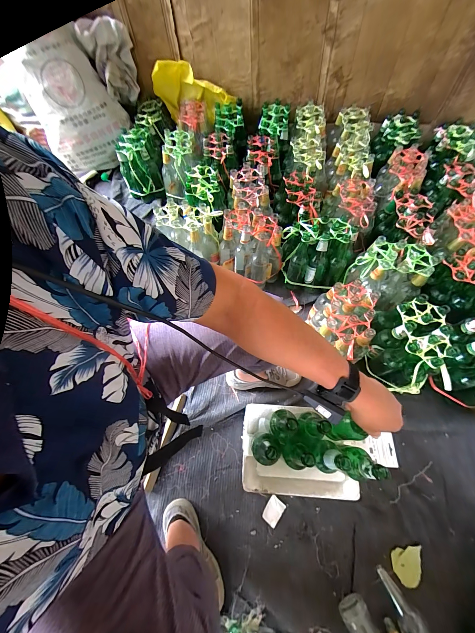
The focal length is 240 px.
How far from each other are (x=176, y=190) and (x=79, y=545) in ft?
4.306

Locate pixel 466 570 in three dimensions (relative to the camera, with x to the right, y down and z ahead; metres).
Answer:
(0.629, 0.698, 0.662)

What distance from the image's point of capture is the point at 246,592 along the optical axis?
0.669 m

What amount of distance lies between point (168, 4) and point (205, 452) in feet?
5.817

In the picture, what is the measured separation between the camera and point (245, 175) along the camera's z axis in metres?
1.018

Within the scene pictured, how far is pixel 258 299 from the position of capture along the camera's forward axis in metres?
0.335

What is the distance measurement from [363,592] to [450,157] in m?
1.688

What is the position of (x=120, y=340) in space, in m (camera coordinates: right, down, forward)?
(-0.138, 0.028, 0.285)

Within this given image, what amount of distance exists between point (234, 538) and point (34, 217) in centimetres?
92.7

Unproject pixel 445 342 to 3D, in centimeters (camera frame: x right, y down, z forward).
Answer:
(60.0, 7.6, 69.7)

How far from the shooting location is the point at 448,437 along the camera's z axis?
79.2cm

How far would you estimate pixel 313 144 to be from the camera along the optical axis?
3.556 feet

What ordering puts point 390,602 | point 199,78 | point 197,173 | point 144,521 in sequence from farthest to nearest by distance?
1. point 199,78
2. point 197,173
3. point 390,602
4. point 144,521

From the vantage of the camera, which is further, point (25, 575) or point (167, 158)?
point (167, 158)

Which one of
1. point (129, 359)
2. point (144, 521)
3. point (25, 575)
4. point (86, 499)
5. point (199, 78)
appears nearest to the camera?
point (25, 575)

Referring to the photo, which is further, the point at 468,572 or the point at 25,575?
the point at 468,572

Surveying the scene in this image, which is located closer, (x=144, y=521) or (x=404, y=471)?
(x=144, y=521)

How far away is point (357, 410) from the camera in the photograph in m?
0.388

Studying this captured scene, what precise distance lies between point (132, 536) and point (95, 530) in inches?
6.56

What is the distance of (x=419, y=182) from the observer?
3.250 feet

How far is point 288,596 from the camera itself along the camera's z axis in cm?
67.1

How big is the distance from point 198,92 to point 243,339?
1.389m

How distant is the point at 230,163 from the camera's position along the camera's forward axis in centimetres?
120.6
